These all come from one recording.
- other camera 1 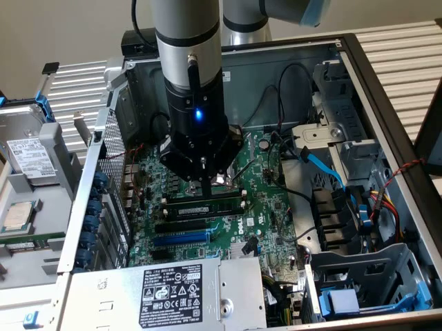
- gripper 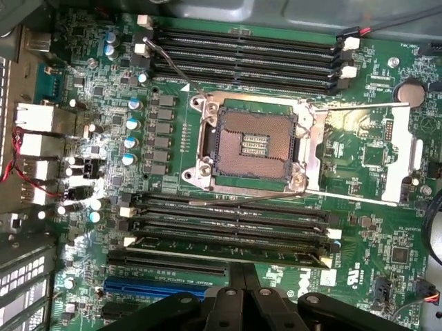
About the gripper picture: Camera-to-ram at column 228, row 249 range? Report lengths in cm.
19.5cm
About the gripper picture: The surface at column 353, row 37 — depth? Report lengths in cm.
19.3cm
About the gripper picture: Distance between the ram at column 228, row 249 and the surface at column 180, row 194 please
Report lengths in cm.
5.4cm
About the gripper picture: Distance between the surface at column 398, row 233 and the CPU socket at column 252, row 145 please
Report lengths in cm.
13.2cm
